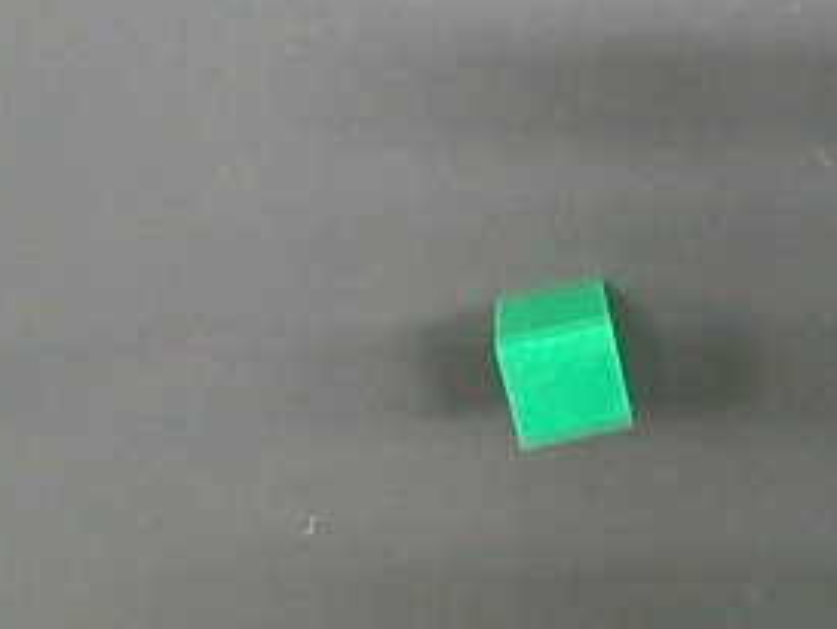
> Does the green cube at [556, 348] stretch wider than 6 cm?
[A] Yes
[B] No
[B]
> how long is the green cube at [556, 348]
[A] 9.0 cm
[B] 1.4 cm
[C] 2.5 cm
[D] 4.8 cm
[D]
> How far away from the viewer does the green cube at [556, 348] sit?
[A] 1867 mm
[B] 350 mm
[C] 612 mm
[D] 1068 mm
[B]
